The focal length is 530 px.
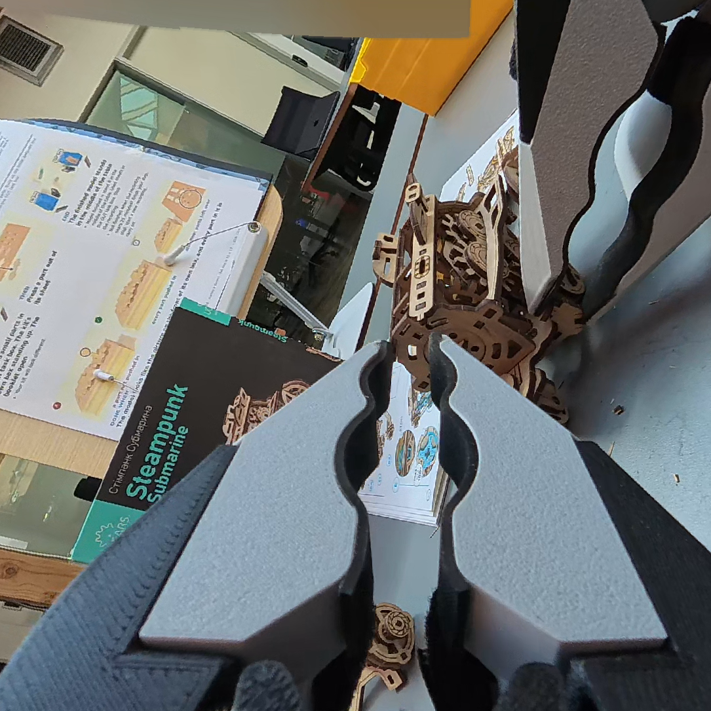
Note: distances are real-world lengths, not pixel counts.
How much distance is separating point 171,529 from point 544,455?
0.06 meters

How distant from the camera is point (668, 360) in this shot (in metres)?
0.17

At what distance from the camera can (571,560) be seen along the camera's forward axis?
0.225ft

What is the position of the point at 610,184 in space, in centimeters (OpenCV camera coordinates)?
(12.2, -7.9, 24.2)

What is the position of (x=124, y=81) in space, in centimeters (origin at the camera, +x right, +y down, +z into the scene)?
(-188.6, -226.3, 489.3)

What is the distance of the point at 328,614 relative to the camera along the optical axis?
0.07 metres

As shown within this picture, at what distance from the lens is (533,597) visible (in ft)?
0.21

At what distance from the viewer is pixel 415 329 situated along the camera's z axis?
0.20 meters

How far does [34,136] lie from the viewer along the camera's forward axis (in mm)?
598

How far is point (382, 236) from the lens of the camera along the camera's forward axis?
0.842ft

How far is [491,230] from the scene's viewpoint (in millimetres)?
212

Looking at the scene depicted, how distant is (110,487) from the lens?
1.238 feet

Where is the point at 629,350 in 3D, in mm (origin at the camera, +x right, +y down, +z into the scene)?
(105, -1, 189)
